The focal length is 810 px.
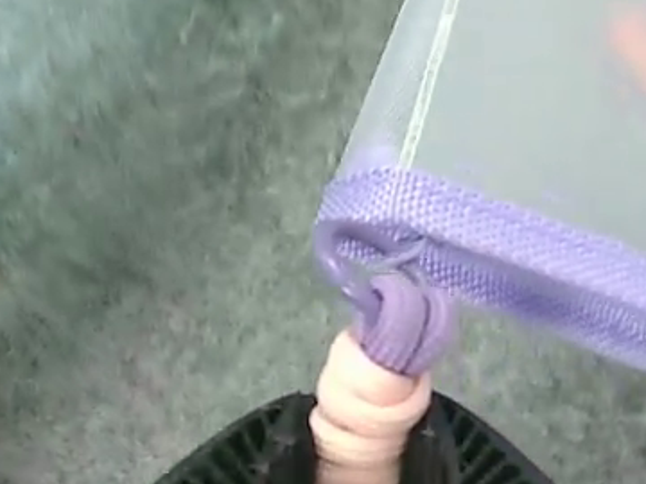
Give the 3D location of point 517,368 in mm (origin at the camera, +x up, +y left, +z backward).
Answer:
(-39, -60, -246)

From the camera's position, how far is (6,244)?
26.1cm

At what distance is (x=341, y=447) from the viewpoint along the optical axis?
0.12 m

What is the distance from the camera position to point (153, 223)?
0.26 m

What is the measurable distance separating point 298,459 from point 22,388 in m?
0.17

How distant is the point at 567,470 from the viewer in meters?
0.24

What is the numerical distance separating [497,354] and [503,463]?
13.9 cm

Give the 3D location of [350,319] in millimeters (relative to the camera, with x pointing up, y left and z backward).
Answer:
(-24, -9, -250)

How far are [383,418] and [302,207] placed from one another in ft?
0.45

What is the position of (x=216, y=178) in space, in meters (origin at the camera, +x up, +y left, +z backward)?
(0.020, 0.033, -0.256)

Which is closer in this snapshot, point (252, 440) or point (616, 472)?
point (252, 440)

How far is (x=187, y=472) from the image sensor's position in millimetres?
109

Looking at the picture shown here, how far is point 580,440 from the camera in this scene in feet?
0.80

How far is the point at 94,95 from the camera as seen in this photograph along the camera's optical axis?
0.26 metres

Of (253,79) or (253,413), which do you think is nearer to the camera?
(253,413)

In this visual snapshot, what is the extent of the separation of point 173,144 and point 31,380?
0.281 feet

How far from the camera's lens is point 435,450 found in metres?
0.12

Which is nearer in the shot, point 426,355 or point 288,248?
point 426,355

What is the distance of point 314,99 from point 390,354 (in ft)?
0.48

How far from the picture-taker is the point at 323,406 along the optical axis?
0.409ft
